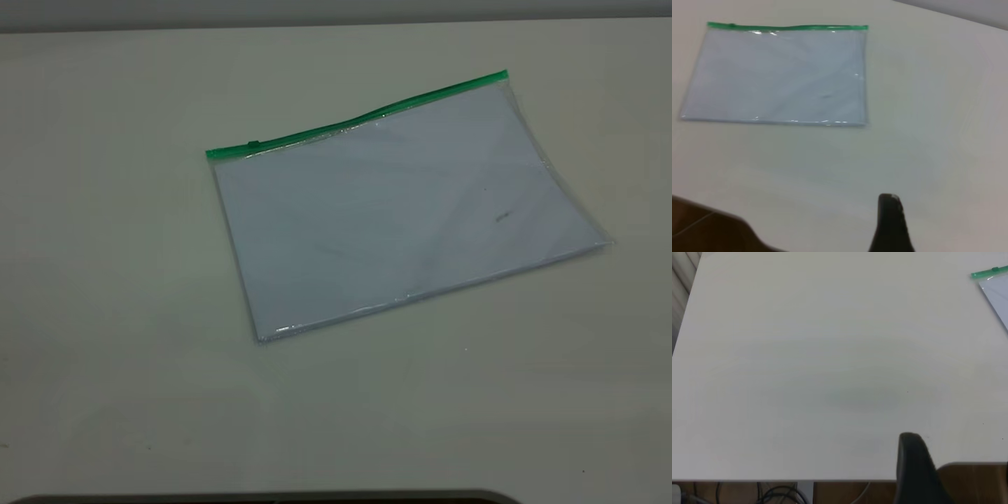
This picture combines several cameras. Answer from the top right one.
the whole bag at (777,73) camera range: 60 cm
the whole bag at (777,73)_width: 31 cm
